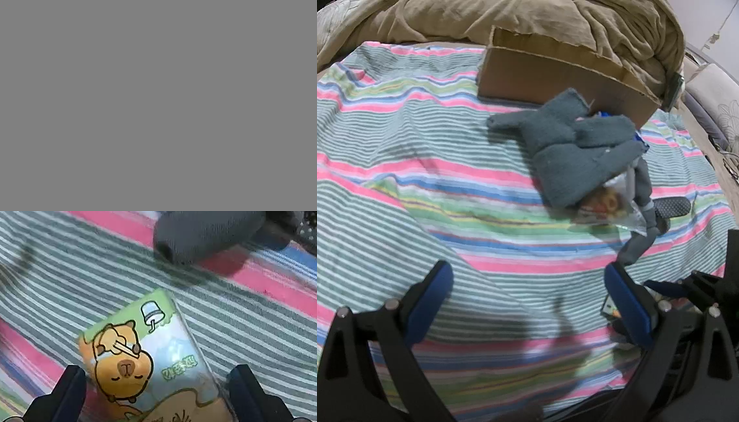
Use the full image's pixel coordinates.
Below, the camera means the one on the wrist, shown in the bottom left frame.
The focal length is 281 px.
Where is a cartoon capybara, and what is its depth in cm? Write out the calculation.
Position in the image: (122, 371)
Endpoints: (103, 327), (136, 397)
Size in pixels = √((136 − 103)² + (397 − 327)²) = 77 px
Real size ≈ 3.1 cm
Depth = focal length × real size / size in pixels = 281 × 3.1 / 77 = 11.3 cm
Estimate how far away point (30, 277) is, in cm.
12.4
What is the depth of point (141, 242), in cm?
12.1
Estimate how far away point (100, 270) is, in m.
0.121
